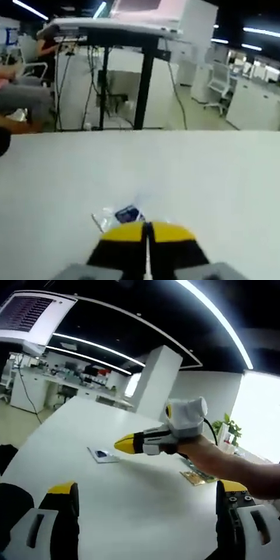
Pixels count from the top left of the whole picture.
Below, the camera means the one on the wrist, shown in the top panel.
The packet at 120,216 sits 16 centimetres from the camera.
Weighing the surface at 110,93 against the surface at 82,93 for camera distance, the nearer is the surface at 82,93.
The vector from the packet at 120,216 to the surface at 82,28 has a length of 26 centimetres.
The distance between the lens and the surface at 238,18 is 351 centimetres.
Of the two, the surface at 165,198 and the surface at 82,28, the farther is the surface at 82,28.
The camera is separated from the surface at 259,190 by 21 centimetres.
The depth of the surface at 23,68 is 155 centimetres.
The actual distance between the surface at 82,93 and the surface at 238,18 is close to 473 centimetres.
